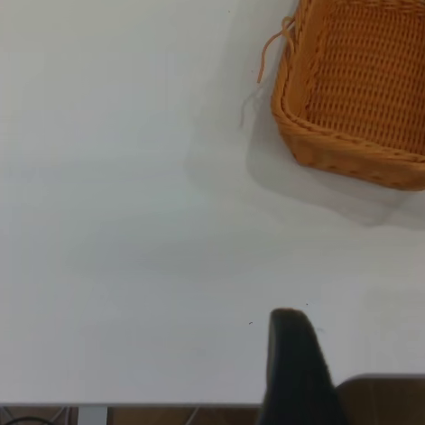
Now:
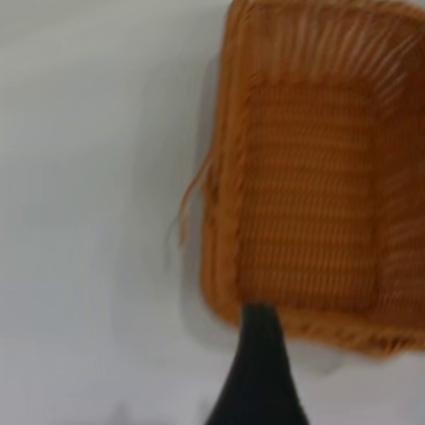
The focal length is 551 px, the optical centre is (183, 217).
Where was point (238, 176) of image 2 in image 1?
[314, 64]
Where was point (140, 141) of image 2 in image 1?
[232, 31]
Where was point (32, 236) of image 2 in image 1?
[131, 85]
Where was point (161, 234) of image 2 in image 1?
[239, 100]
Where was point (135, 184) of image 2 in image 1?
[223, 61]
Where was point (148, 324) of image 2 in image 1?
[217, 163]
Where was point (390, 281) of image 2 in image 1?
out of view
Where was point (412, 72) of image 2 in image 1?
out of view
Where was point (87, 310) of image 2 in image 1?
[167, 144]
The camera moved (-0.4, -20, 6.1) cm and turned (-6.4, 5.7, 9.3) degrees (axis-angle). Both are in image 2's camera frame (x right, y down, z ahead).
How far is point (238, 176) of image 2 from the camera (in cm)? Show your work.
Match in image 1: (314, 64)
Lens distortion: small
Corrected for the turn = (314, 64) rotated by (6.4, -5.7, -9.3) degrees = (230, -17)
Shift in y = -17 - 176 = -193 px
Pixels from centre = -17 - 217 = -234 px
Depth = (focal length × move down - pixels from centre × move ahead) / shift = (551 × (-20) - (-234) × 6.1) / (-193) = (-11020 - (-1427.4)) / (-193) = -9592.6 / (-193) = 49.7 cm
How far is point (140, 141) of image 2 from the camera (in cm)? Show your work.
Match in image 1: (232, 31)
Lens distortion: small
Corrected for the turn = (232, 31) rotated by (6.4, -5.7, -9.3) degrees = (141, -41)
Shift in y = -41 - 141 = -182 px
Pixels from centre = -41 - 217 = -258 px
Depth = (focal length × move down - pixels from centre × move ahead) / shift = (551 × (-20) - (-258) × 6.1) / (-182) = (-11020 - (-1573.8)) / (-182) = -9446.2 / (-182) = 51.9 cm
